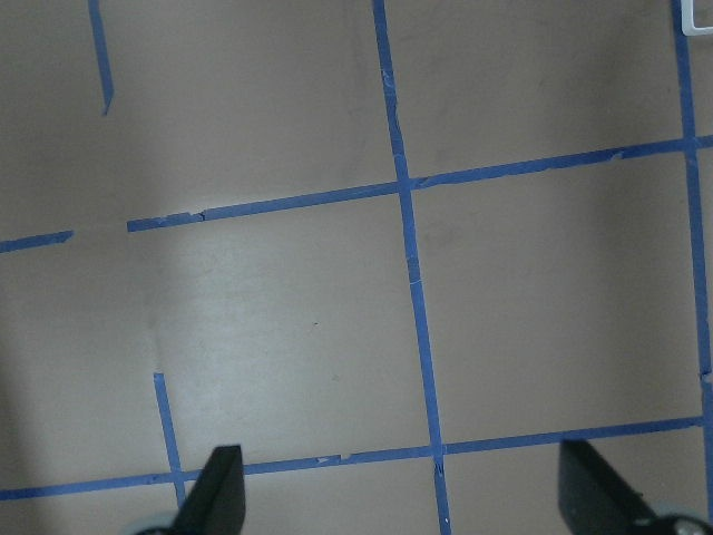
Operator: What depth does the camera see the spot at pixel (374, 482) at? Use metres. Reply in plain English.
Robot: In this image, the depth of the spot at pixel (374, 482) is roughly 0.480 metres.
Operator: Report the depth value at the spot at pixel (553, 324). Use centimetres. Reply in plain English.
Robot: The distance between the lens and the spot at pixel (553, 324) is 45.2 centimetres.
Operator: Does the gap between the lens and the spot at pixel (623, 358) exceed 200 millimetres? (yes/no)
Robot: Yes
